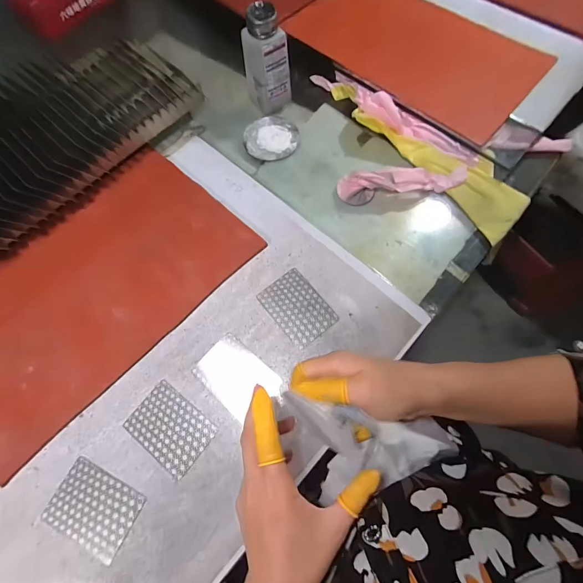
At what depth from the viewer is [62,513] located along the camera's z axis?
0.332 meters

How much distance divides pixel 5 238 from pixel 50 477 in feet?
0.937

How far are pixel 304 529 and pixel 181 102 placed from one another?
53.9 centimetres

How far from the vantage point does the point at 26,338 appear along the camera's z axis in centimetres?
38.6

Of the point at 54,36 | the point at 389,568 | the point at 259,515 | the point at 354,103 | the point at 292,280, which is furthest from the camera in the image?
the point at 54,36

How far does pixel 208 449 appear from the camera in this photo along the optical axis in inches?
13.75

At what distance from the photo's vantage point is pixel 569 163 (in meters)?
0.800

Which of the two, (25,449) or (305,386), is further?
(25,449)

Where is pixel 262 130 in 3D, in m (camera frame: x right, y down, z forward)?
(-0.045, -0.248, 0.508)

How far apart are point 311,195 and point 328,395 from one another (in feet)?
1.000

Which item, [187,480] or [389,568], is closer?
[389,568]

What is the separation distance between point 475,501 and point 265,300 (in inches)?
10.86

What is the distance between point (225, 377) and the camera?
0.378 m

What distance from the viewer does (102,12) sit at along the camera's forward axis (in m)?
0.646

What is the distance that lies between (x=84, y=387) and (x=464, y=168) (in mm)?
552

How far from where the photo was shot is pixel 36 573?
1.033ft

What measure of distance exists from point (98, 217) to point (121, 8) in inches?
21.04

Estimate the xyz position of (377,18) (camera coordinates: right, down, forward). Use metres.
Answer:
(0.137, -0.439, 0.528)

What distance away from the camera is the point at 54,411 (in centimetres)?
36.4

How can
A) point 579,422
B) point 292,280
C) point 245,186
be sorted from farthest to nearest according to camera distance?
1. point 245,186
2. point 292,280
3. point 579,422

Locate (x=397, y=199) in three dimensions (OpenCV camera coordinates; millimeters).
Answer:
(148, -129, 462)

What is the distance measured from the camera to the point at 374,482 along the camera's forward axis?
0.239 metres

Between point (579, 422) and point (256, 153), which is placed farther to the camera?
point (256, 153)
